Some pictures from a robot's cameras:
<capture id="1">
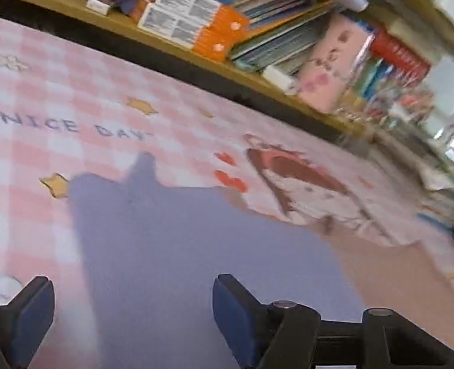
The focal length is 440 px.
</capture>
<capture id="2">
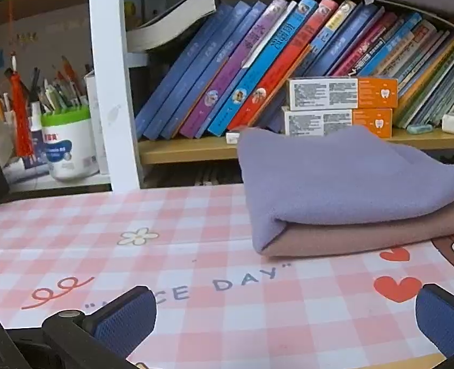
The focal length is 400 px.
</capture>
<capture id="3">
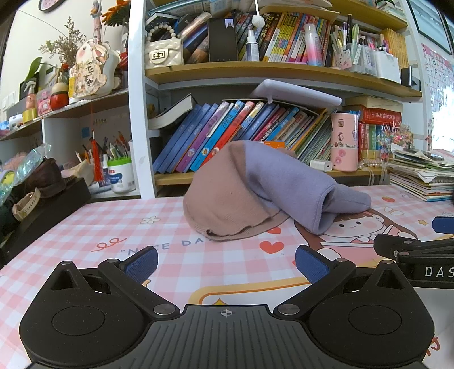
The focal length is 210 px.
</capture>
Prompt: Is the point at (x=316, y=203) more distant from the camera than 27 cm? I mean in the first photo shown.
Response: Yes.

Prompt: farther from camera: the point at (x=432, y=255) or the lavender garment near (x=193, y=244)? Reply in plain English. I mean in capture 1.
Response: For the point at (x=432, y=255) versus the lavender garment near (x=193, y=244), the deeper object is the point at (x=432, y=255).

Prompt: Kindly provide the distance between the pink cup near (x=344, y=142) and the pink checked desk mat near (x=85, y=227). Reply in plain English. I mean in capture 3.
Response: The actual distance between the pink cup near (x=344, y=142) and the pink checked desk mat near (x=85, y=227) is close to 65.9 cm.

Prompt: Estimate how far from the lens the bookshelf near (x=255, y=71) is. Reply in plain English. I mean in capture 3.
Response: The camera is separated from the bookshelf near (x=255, y=71) by 49.0 cm.

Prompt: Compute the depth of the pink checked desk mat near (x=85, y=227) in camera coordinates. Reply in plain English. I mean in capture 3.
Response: Relative to the camera, the pink checked desk mat near (x=85, y=227) sits at a depth of 36.2 cm.

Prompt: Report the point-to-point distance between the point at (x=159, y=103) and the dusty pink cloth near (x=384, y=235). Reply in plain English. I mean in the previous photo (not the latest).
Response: The straight-line distance between the point at (x=159, y=103) and the dusty pink cloth near (x=384, y=235) is 37.9 cm.

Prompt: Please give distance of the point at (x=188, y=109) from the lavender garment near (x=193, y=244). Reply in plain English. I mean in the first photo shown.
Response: The distance from the point at (x=188, y=109) to the lavender garment near (x=193, y=244) is 25.9 cm.

